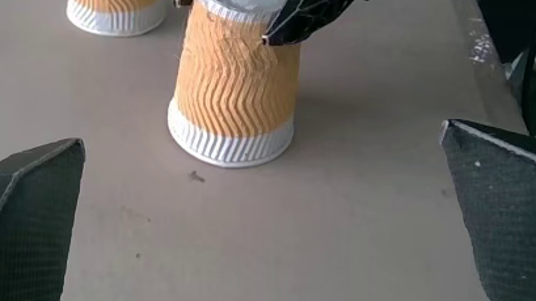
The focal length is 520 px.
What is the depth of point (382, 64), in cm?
34.4
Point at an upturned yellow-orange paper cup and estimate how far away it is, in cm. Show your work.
Pixel: (235, 80)
Edges: (180, 56), (298, 69)
Apparent span = sqrt((298 - 180)**2 + (69 - 56)**2) = 119 px
Real span ~ 5.9 cm
Depth = focal length * real span / apparent span = 520 * 5.9 / 119 = 25.8 cm
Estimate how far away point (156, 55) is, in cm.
33.9
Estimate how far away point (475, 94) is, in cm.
32.5
